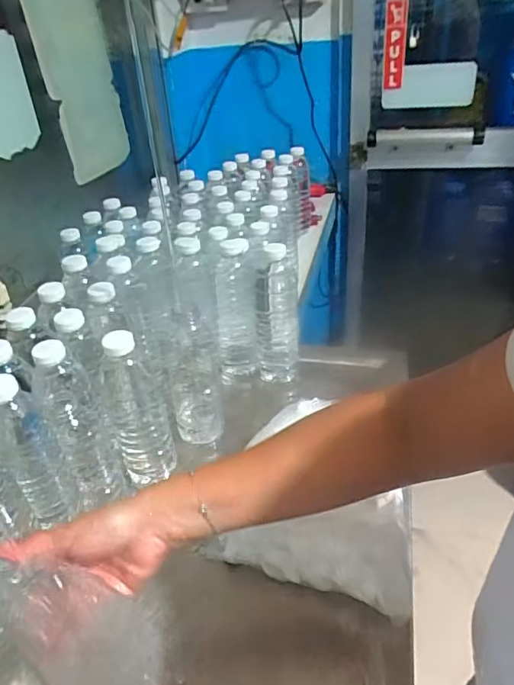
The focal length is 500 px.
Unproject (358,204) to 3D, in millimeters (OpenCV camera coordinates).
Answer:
(335, -455, 1660)

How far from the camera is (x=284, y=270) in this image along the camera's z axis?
2.273 feet

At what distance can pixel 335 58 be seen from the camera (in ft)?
4.380

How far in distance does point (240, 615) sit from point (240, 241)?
0.514m

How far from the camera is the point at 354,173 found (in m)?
1.522

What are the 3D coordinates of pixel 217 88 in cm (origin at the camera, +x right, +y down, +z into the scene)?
(-11.1, -71.6, 142.0)

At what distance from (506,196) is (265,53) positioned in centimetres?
140.0

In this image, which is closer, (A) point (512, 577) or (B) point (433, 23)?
(A) point (512, 577)

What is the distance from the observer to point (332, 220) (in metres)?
1.498

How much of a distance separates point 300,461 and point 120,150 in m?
1.044

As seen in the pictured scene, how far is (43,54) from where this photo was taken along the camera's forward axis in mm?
924

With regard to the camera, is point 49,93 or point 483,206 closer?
point 49,93

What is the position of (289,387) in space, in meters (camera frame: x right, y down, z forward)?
(0.049, 0.069, 0.764)

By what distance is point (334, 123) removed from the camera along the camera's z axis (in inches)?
55.19

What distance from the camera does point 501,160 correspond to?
1.358m

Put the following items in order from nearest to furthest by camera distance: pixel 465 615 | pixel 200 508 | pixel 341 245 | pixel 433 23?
pixel 200 508, pixel 465 615, pixel 341 245, pixel 433 23

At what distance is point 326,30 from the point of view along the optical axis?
4.212 ft

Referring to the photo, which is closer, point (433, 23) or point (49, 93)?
point (49, 93)

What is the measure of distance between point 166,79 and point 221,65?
173 millimetres

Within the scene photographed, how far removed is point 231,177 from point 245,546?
0.838 m

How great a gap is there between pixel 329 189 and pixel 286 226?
2.060 feet

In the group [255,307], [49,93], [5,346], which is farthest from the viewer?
[49,93]

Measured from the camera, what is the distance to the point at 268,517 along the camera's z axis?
0.415 meters
